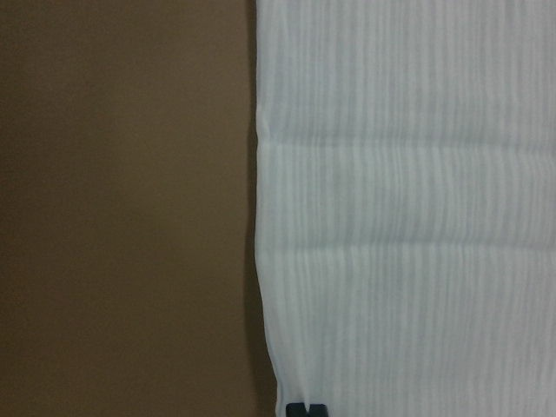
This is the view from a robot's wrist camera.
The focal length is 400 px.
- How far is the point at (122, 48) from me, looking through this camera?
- Roughly 163 mm
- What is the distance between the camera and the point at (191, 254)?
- Roughly 166 mm
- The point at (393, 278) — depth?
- Roughly 171 mm
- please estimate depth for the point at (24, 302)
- Roughly 163 mm
